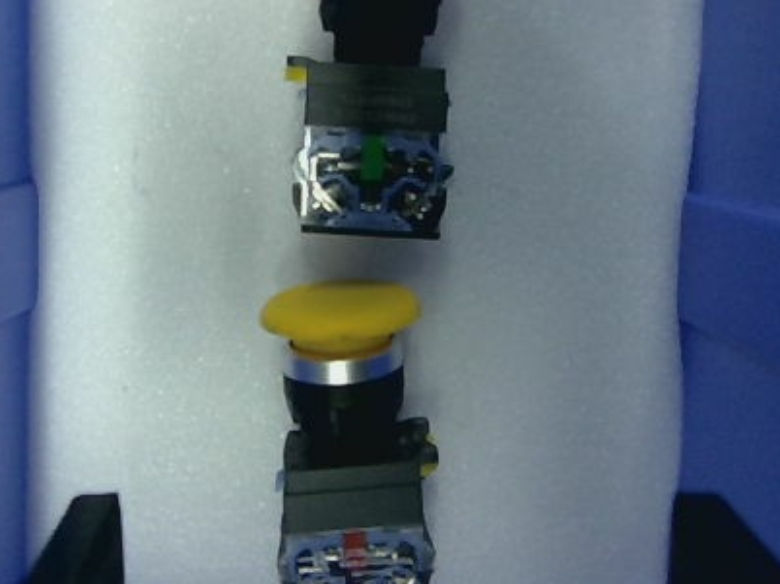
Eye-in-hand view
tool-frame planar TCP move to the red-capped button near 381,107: 0.002 meters to the left, then 0.070 meters up
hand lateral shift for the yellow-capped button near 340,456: 0.012 meters to the left
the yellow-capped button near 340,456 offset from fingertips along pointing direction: 0.052 meters
